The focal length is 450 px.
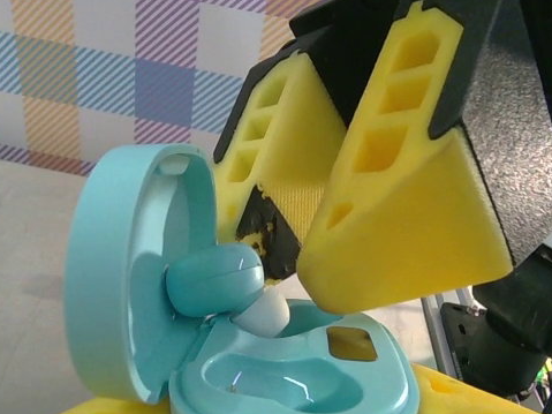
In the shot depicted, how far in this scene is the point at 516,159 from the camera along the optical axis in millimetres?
85

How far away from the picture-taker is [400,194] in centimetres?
7.8

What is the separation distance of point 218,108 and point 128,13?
0.567 feet

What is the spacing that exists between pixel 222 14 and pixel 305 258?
59.8 centimetres

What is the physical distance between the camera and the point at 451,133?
74 mm

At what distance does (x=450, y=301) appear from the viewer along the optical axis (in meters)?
0.528

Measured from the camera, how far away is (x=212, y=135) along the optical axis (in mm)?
693

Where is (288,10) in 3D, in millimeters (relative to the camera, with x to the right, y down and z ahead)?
(17, -258, 604)

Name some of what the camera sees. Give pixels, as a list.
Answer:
- lid (131, 270)
- teal charging case (299, 408)

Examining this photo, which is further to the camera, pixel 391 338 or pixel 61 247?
pixel 61 247

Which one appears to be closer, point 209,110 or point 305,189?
point 305,189

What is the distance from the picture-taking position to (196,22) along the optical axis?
2.050ft

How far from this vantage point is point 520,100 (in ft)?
0.278

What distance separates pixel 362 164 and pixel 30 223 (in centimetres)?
54.4

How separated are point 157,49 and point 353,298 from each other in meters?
0.634

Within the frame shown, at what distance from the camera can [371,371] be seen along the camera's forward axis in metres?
0.070

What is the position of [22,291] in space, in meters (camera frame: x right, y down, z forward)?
(-0.243, 0.081, 0.436)
